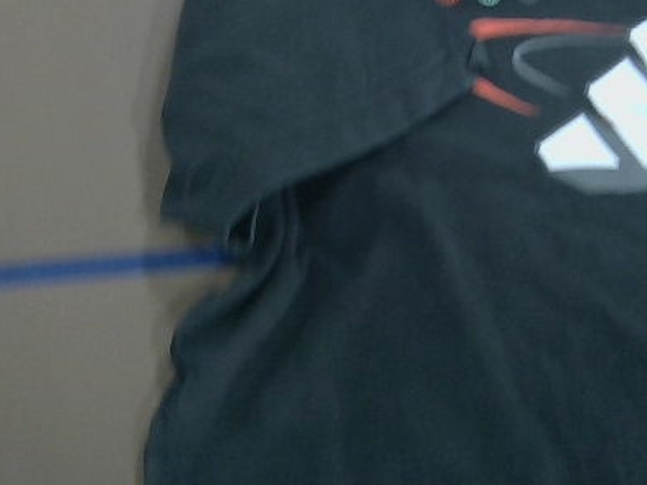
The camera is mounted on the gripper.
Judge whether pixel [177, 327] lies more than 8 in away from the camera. Yes
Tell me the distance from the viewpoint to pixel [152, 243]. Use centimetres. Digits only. 30.1
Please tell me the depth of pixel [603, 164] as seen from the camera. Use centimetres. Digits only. 34.2
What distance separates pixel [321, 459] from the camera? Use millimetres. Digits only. 290
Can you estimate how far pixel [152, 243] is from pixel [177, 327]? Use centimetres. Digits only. 3.4
